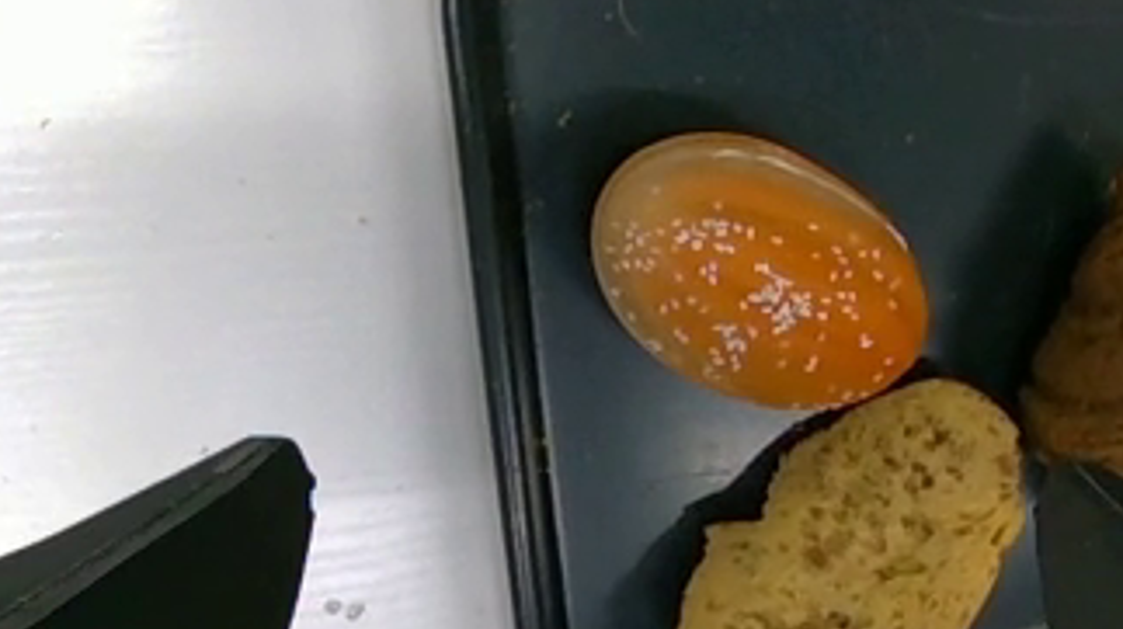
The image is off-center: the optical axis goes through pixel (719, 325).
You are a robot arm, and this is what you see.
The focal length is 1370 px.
What are the camera-frame x, y, z coordinates of the sesame-flecked orange bun, in meters? The axes are x right, y down, z forward. (0.005, -0.013, 0.285)
